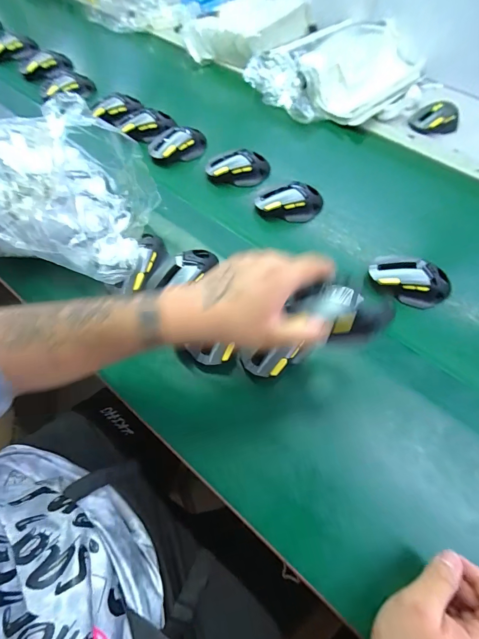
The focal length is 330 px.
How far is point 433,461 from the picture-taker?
1.229 feet

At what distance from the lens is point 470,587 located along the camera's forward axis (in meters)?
0.29

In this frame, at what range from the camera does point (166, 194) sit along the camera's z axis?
58.5 cm

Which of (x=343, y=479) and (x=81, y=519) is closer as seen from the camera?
(x=81, y=519)

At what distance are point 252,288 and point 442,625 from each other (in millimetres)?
312

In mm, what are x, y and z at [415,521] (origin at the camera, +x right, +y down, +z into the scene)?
(188, 216, 349)

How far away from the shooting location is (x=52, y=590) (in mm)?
272

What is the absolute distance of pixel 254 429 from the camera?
1.324 ft

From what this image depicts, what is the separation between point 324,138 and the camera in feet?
2.23

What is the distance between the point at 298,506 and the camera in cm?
35.8

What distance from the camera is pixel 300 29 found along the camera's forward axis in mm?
750

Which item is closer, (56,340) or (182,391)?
(56,340)

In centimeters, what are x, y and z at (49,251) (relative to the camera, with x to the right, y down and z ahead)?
(-26.4, -9.5, 45.2)

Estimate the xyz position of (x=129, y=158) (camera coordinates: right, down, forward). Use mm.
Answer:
(-160, -232, 472)

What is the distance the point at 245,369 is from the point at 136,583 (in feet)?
0.84

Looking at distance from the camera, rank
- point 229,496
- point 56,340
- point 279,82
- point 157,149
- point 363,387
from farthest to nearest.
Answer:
point 279,82 > point 157,149 > point 363,387 > point 229,496 > point 56,340

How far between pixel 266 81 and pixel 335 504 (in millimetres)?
759

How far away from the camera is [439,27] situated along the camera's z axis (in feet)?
2.53

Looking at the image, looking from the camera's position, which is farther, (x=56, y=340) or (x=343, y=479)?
(x=343, y=479)

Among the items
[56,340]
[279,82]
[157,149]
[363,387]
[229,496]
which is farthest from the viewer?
[279,82]

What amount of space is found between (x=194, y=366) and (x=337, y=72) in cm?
65.7

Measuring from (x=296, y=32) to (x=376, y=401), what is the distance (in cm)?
82.7

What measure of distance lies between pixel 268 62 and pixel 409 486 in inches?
31.01
